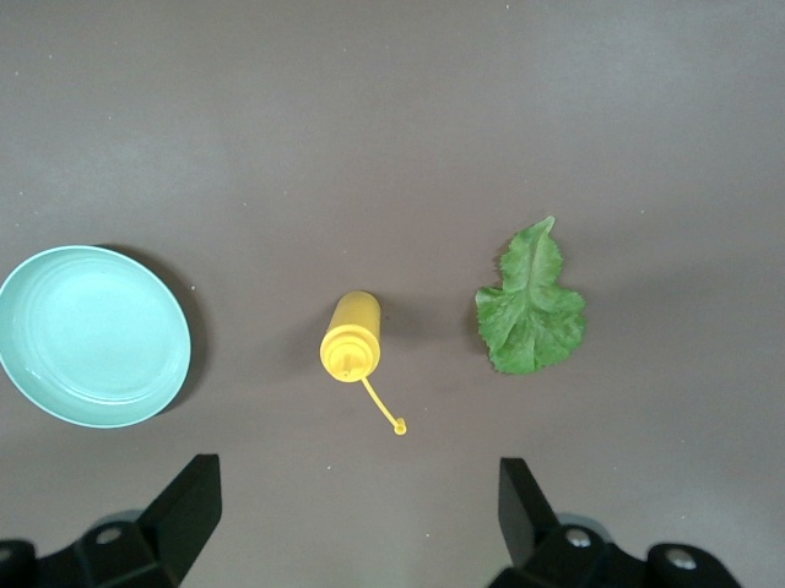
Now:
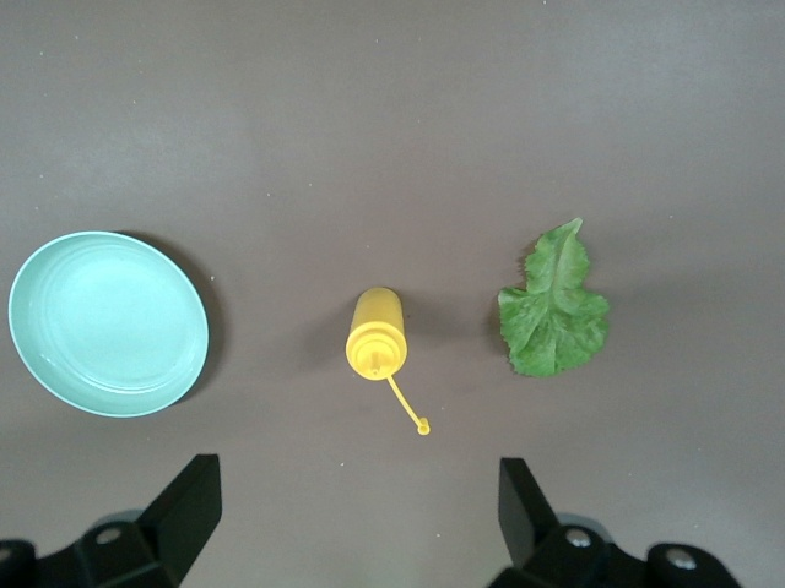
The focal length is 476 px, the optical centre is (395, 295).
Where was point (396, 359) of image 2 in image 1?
[369, 361]
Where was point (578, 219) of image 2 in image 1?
[550, 218]
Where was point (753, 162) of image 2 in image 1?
[720, 155]
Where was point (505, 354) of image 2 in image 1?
[485, 353]
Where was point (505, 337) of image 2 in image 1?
[484, 336]
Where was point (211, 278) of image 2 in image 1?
[192, 288]
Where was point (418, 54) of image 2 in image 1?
[386, 61]
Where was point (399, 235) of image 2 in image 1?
[375, 239]
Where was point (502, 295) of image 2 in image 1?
[479, 295]
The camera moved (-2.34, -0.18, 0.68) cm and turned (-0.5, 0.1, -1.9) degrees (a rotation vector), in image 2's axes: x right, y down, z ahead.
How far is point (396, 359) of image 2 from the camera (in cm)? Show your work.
Same point in image 1: (369, 361)
Lens distortion: small
Without the rotation = (369, 361) rotated by (0.5, -0.1, 1.9) degrees = (366, 356)
Parallax in x = 366 - 396 = -30 px
Pixels from centre = 366 - 395 = -29 px
Depth = (focal length · move right - pixels from centre · move ahead) / parallax = (476 · (-2.34) - (-29) · 0.68) / (-30) = (-1113.84 - (-19.72)) / (-30) = -1094.12 / (-30) = 36.5 cm
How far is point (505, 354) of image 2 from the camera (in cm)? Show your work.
Same point in image 1: (485, 353)
Lens distortion: small
Without the rotation = (485, 353) rotated by (0.5, -0.1, 1.9) degrees = (482, 352)
Parallax in x = 482 - 505 = -23 px
Pixels from centre = 482 - 395 = 87 px
Depth = (focal length · move right - pixels from centre · move ahead) / parallax = (476 · (-2.34) - 87 · 0.68) / (-23) = (-1113.84 - 59.16) / (-23) = -1173 / (-23) = 51.0 cm
